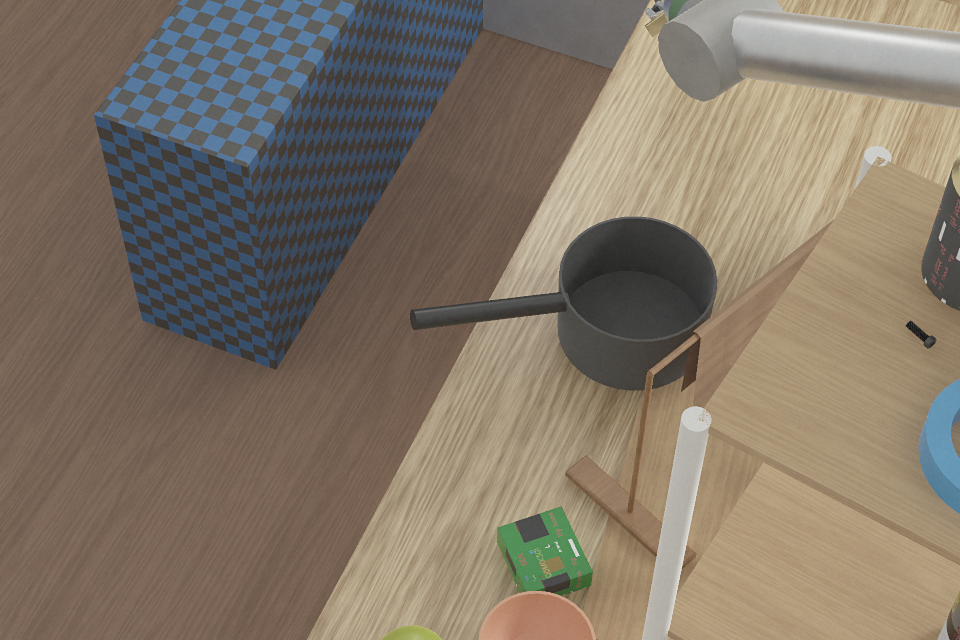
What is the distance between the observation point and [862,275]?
1.315 m

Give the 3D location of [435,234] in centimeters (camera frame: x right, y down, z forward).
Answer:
(-7.3, -13.9, 299.4)

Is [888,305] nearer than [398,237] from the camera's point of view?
Yes

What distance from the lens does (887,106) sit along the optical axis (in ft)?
7.394

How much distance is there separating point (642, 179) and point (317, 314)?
85.9 cm

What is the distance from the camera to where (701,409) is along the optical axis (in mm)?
1246

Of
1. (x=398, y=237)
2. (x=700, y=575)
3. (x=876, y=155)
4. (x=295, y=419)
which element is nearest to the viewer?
(x=876, y=155)

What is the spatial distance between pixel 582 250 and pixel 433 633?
487mm

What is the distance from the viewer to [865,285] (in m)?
1.310

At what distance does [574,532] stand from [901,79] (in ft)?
1.856

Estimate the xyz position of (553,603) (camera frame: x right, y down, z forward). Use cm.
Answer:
(7.3, 28.0, 181.4)

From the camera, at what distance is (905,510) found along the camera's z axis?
3.938ft

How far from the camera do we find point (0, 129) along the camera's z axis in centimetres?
312.1

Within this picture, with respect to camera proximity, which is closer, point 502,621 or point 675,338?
point 502,621

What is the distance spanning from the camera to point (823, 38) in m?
1.895

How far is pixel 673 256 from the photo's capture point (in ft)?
6.716

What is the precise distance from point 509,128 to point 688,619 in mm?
1743
